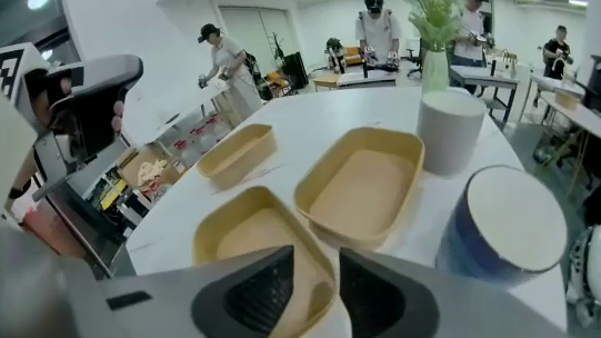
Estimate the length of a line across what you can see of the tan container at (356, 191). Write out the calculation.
Physical span ≈ 12.0 cm
Edges: (324, 155), (405, 204)
Apparent span = √((405 - 324)² + (204 - 155)²) = 95 px
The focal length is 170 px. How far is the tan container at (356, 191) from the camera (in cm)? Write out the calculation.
Distance = focal length × physical span / apparent span = 170 × 12.0 / 95 = 21.5 cm
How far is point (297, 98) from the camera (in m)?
0.59
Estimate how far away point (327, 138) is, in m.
0.33
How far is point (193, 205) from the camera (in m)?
0.28
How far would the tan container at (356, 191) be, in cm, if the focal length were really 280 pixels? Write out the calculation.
Distance = focal length × physical span / apparent span = 280 × 12.0 / 95 = 35.4 cm
